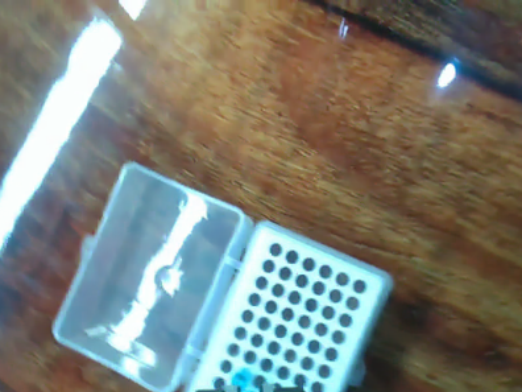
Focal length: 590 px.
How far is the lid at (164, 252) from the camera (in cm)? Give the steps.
True span ≈ 13.3 cm
Edge pixels: (114, 368), (192, 189)
Span in the image = √((192 − 114)² + (368 − 189)²) = 195 px
Distance from the camera = focal length × true span / span in the image = 590 × 13.3 / 195 = 40.2 cm
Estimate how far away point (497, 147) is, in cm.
38.7
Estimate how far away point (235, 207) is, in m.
0.404
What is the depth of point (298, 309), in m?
0.339
